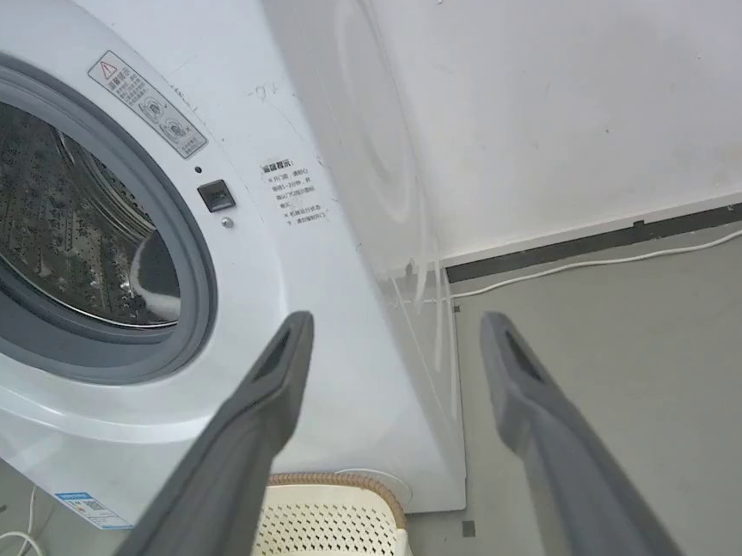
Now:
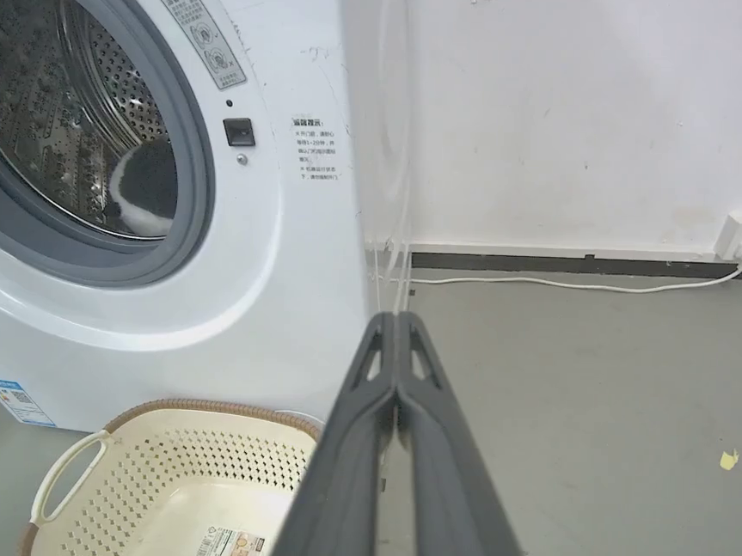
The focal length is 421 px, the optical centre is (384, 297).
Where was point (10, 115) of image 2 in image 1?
[26, 239]
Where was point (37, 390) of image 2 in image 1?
[106, 496]
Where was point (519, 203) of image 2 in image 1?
[544, 188]
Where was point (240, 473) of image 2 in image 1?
[317, 543]
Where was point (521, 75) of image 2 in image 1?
[508, 58]
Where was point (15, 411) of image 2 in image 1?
[93, 519]
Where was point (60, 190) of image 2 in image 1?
[90, 296]
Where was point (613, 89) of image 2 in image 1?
[612, 43]
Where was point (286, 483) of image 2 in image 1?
[367, 546]
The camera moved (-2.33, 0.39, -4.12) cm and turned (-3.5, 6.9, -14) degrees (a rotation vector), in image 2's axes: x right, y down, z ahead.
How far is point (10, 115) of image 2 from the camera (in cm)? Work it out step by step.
Same point in image 1: (26, 239)
Lens distortion: too large to triangulate
Depth by eye: about 50.8 cm
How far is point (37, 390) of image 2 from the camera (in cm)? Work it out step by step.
Same point in image 1: (106, 496)
Lens distortion: too large to triangulate
Depth by eye: about 59.2 cm
